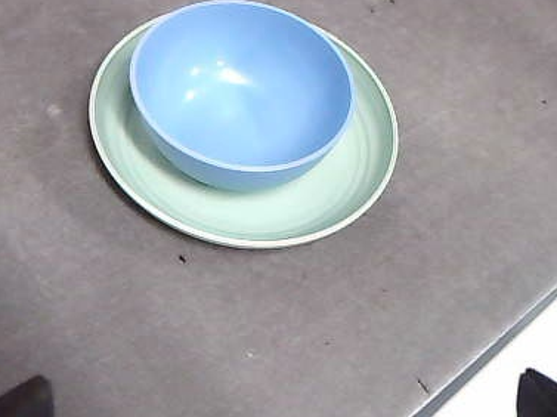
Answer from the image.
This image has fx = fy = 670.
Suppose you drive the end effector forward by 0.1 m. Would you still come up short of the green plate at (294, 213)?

Yes

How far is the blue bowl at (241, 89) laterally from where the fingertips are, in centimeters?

Left: 3.3 cm

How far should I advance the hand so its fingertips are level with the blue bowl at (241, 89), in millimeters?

363 mm

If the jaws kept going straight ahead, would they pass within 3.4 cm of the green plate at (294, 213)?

No

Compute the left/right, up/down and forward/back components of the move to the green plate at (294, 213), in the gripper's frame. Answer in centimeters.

Right: 0.4 cm, then down: 6.9 cm, then forward: 29.8 cm

